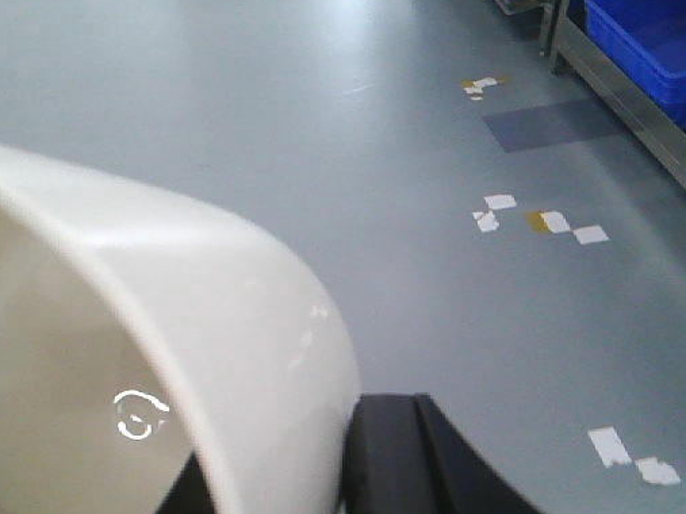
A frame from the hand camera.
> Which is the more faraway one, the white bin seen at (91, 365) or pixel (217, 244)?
the white bin seen at (91, 365)
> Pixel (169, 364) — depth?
roughly 3.1 inches
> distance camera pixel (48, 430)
roughly 7.1 inches
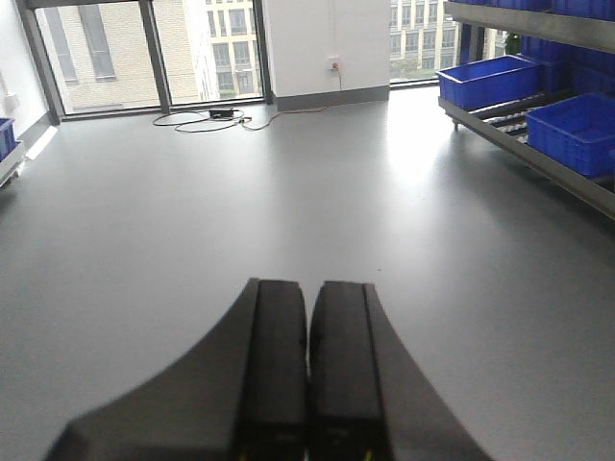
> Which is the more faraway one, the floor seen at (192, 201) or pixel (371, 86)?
pixel (371, 86)
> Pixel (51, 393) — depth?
roughly 49.9 inches
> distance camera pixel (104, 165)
roughly 107.5 inches
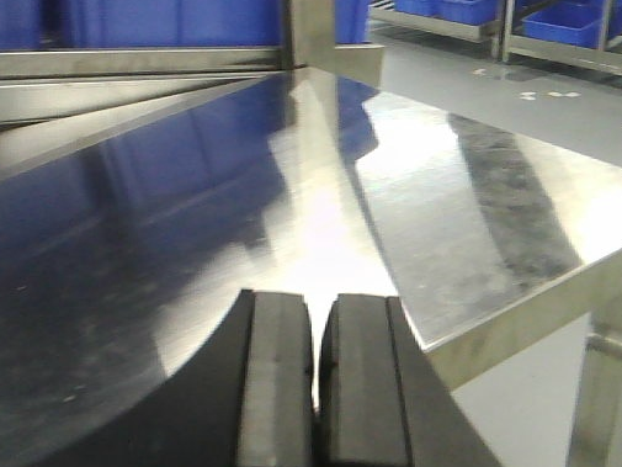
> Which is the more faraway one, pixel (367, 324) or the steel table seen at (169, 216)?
the steel table seen at (169, 216)
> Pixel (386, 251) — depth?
roughly 14.9 inches
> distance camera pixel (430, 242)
roughly 15.3 inches
